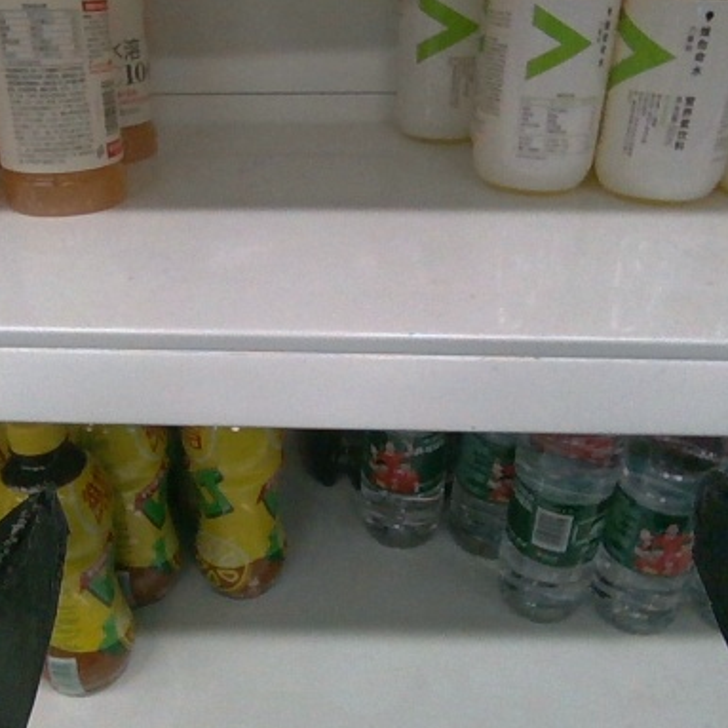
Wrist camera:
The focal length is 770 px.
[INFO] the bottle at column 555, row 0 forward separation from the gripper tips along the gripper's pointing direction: 0.32 meters.
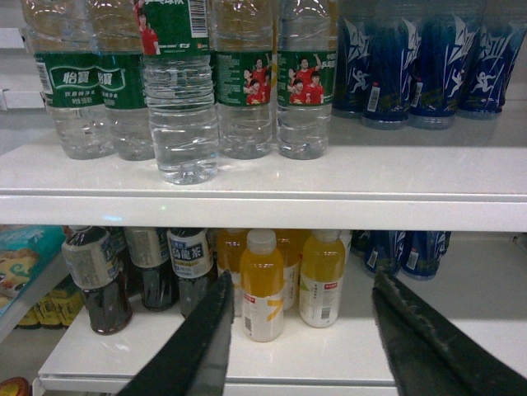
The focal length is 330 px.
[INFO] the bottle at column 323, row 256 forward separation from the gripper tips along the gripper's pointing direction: 0.30 meters.
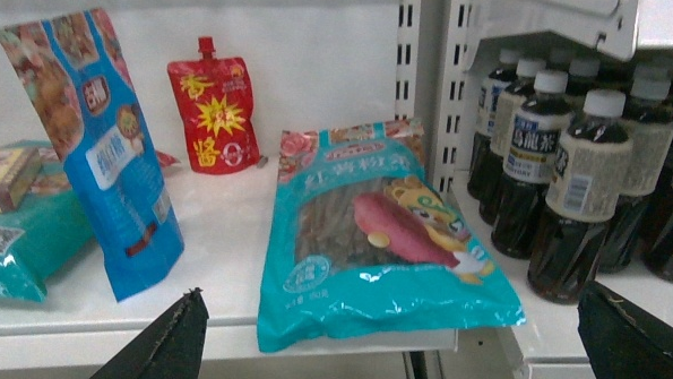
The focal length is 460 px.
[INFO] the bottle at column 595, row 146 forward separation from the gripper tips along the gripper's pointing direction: 0.28 meters.
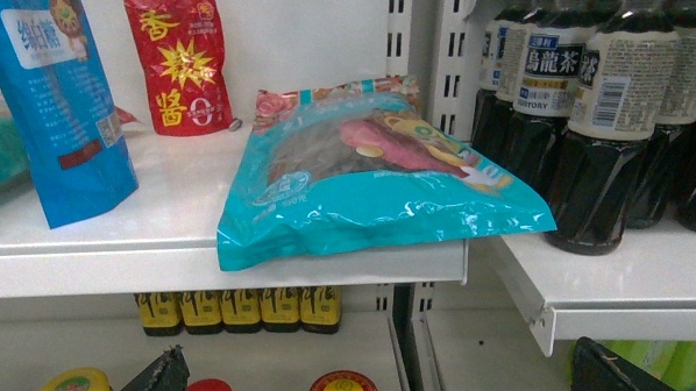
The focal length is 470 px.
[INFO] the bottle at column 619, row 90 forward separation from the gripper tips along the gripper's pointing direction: 0.28 meters.
